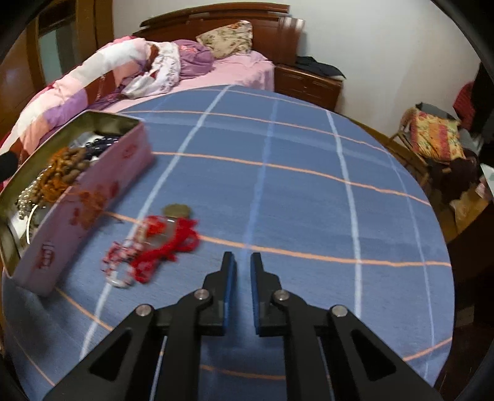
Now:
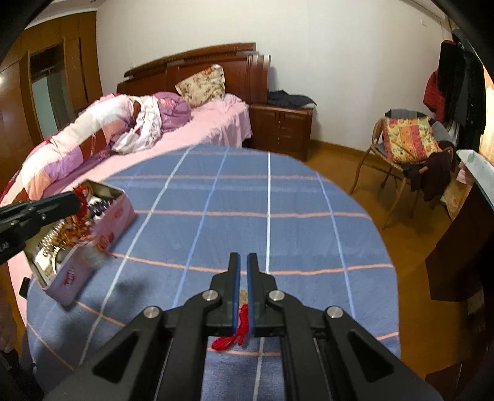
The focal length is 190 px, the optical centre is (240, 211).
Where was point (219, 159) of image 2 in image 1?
[269, 103]
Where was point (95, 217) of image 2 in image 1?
[92, 158]
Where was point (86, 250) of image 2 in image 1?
[71, 210]
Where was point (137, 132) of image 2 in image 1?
[153, 75]
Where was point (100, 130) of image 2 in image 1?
[111, 71]
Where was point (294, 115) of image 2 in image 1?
[322, 84]
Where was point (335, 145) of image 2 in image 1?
[357, 122]
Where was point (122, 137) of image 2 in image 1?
[134, 80]
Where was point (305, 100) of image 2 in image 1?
[335, 71]
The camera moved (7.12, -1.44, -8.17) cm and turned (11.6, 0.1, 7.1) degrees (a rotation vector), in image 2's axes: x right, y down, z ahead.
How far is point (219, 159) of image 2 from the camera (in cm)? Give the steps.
Same point in image 1: (269, 103)
Lens distortion: too large to triangulate
Estimated depth ≈ 38.1 cm
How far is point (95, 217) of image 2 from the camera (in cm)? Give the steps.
Same point in image 1: (92, 158)
Lens distortion: too large to triangulate
Estimated depth ≈ 23.8 cm
